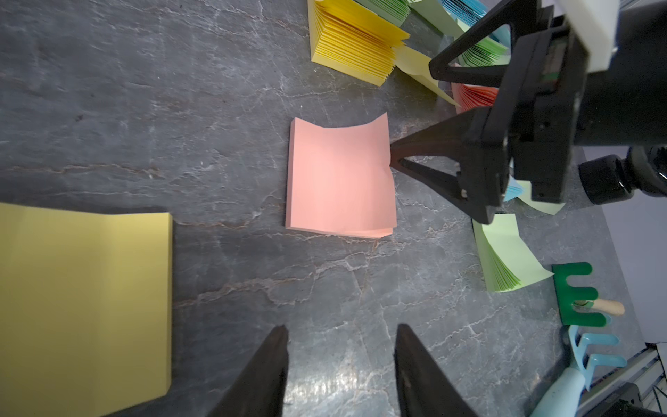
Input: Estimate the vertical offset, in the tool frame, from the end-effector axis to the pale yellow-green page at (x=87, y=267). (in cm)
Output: up 2.1 centimetres
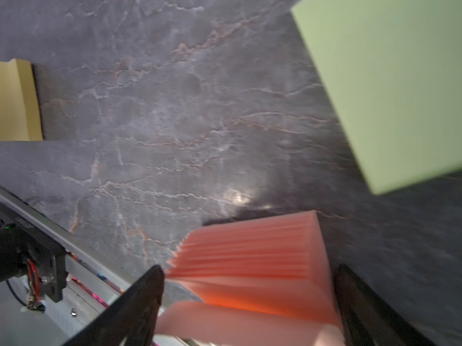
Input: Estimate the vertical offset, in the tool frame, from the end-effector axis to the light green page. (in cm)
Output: up 8.7 centimetres
